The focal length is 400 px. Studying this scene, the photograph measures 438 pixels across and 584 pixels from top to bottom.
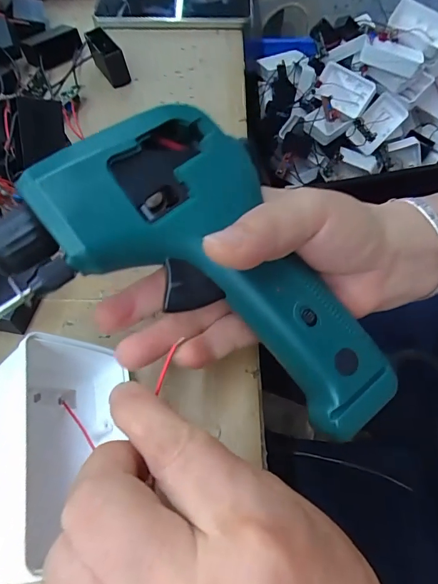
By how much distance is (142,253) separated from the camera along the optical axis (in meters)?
0.166

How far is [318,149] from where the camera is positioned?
0.689 m

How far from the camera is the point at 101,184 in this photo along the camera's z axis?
0.518 feet

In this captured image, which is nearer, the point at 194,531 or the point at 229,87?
the point at 194,531

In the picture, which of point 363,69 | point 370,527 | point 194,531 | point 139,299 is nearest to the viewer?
point 194,531

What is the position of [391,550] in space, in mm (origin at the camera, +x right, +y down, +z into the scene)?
(138, 207, 320)

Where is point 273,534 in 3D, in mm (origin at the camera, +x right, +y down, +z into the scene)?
(13, 60, 100)

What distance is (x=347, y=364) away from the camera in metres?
0.177

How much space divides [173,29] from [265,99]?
37.6cm

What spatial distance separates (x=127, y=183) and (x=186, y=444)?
0.339 feet

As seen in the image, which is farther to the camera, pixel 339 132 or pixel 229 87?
pixel 339 132

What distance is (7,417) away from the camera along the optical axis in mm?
157

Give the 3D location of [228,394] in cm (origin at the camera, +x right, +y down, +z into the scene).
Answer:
(0.5, 5.4, 21.0)

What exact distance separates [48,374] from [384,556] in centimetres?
30.2

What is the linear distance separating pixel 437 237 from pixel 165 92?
272 millimetres

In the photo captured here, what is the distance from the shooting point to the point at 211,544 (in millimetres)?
101

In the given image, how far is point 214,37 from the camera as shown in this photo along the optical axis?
406 mm

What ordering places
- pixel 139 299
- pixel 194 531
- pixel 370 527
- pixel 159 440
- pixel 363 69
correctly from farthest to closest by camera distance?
pixel 363 69 > pixel 370 527 > pixel 139 299 > pixel 159 440 > pixel 194 531

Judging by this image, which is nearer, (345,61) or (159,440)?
(159,440)

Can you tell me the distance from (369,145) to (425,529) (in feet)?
1.852

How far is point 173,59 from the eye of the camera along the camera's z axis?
380 mm

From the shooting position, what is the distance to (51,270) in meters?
0.159
